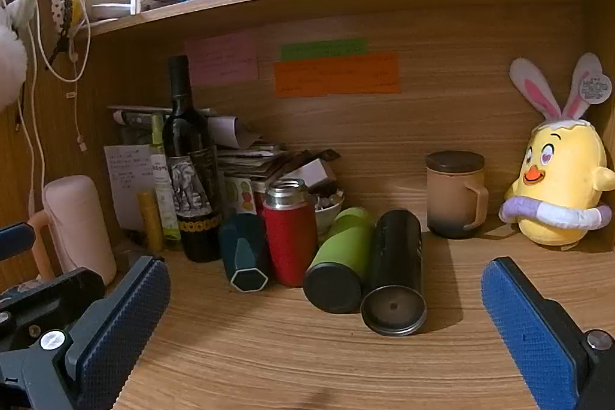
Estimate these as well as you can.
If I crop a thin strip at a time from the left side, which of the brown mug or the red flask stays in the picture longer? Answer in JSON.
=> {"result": "the brown mug"}
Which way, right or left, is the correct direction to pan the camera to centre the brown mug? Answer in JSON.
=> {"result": "right"}
